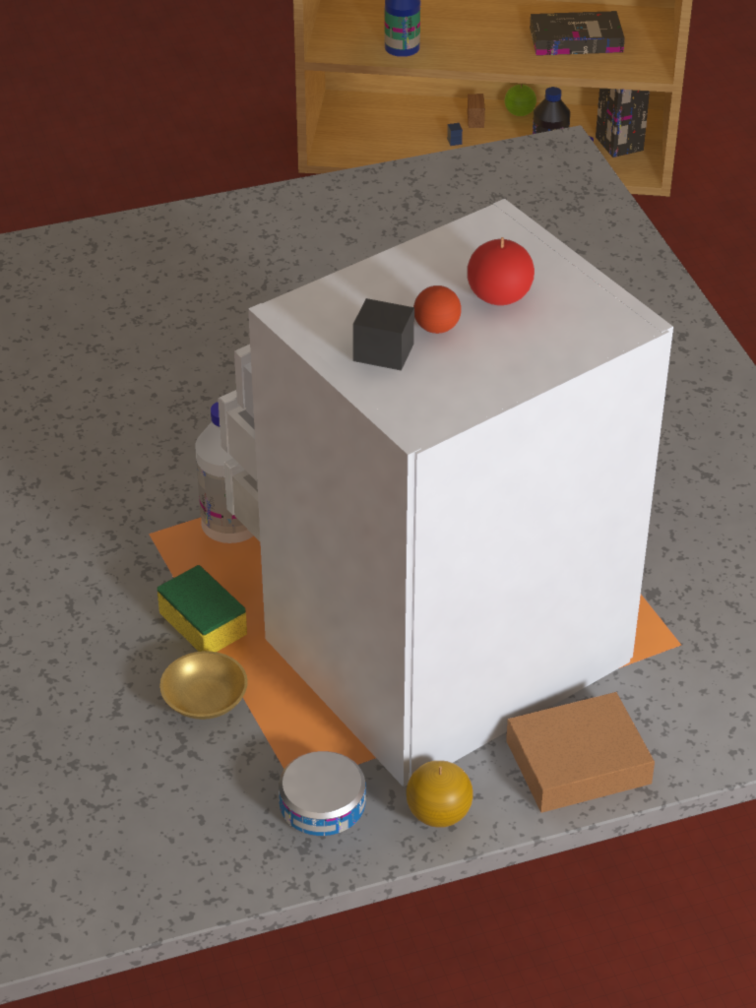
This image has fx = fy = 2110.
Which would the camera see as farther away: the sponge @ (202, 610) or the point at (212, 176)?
The point at (212, 176).

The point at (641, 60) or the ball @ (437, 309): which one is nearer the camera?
The ball @ (437, 309).

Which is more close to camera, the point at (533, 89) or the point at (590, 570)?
The point at (590, 570).

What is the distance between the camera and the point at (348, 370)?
1.87 metres.

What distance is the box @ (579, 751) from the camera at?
2.08 metres.

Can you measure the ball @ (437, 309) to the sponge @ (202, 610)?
0.50 metres.

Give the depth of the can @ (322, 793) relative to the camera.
2.04 metres.

